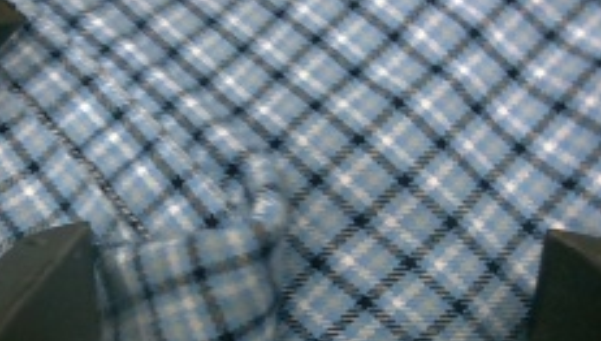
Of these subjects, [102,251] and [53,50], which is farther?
[53,50]

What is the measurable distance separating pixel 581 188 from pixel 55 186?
0.102 m

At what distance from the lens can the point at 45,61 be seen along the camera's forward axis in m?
0.121

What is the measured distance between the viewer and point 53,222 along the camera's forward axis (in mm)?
108

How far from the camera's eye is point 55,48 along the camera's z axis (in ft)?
0.396

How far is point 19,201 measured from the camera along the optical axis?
0.111 m

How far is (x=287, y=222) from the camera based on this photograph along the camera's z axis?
102 mm

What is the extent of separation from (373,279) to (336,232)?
1.1cm

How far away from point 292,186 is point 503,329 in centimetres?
4.6

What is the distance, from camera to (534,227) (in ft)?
0.353

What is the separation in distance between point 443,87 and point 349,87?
1.8 cm

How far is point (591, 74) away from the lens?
0.385 feet

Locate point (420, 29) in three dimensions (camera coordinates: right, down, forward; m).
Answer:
(0.024, -0.028, 0.120)

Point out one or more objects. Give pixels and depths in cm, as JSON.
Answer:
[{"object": "cloth", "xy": [232, 259], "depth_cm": 9.4}]

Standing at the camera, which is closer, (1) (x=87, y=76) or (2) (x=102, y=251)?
(2) (x=102, y=251)

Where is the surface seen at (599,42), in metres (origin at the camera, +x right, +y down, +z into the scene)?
(0.059, -0.025, 0.119)

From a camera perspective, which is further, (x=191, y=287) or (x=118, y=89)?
(x=118, y=89)

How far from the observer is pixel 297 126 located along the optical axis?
115mm
